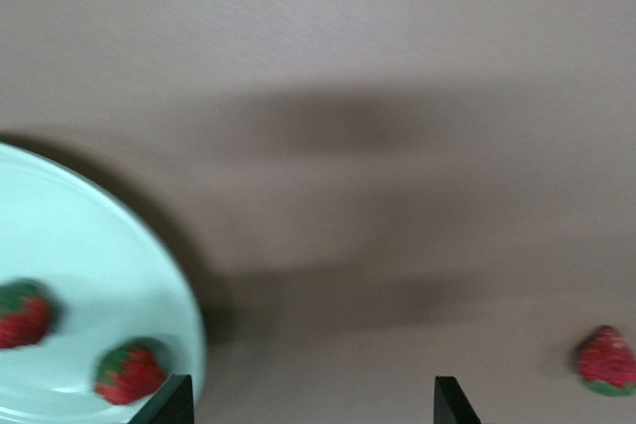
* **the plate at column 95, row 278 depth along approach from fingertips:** 2.1 in
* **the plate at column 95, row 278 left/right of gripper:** Left
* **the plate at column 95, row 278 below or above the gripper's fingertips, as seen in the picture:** Above
